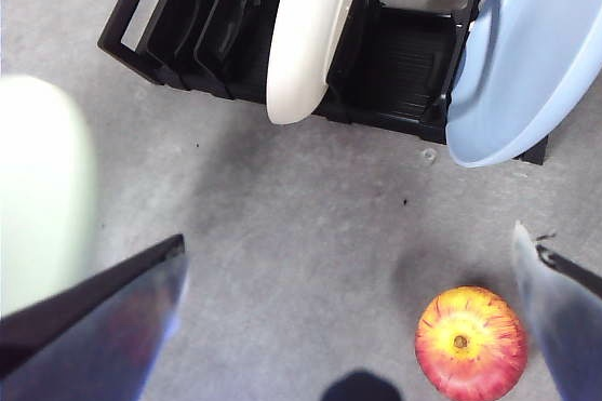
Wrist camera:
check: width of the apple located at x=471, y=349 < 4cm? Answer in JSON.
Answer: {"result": false}
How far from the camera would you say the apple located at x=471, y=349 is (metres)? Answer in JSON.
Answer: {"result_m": 0.298}
